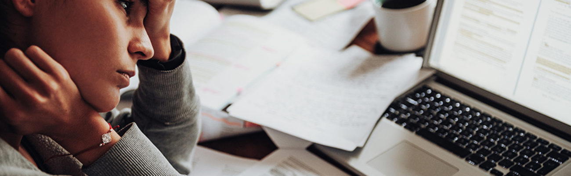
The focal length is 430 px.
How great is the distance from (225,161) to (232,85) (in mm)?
174

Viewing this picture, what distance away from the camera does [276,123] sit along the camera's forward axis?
66 centimetres

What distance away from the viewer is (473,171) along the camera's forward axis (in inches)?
21.5

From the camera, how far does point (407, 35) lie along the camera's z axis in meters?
0.80

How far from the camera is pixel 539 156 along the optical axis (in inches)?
21.6

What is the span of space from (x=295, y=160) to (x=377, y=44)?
363mm

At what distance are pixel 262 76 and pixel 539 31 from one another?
1.46 ft

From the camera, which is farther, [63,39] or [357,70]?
[357,70]

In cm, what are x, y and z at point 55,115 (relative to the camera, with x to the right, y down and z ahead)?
(-18, 2, 34)

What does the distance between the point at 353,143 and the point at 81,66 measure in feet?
1.25

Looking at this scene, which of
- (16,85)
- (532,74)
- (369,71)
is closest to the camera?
(16,85)

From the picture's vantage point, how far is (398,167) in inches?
22.6

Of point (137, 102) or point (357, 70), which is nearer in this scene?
point (137, 102)

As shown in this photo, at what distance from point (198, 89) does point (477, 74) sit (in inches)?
17.9

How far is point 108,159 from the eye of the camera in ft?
1.33

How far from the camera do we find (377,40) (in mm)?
895

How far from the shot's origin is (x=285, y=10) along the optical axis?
39.7 inches

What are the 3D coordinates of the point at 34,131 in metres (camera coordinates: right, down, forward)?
(-0.20, 0.03, 0.34)

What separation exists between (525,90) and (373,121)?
210 millimetres

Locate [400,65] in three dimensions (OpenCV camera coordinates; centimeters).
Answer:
(21, -4, 77)

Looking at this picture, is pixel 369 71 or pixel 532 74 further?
pixel 369 71

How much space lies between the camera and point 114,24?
35 cm

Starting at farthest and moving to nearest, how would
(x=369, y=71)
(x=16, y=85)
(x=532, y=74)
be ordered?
1. (x=369, y=71)
2. (x=532, y=74)
3. (x=16, y=85)
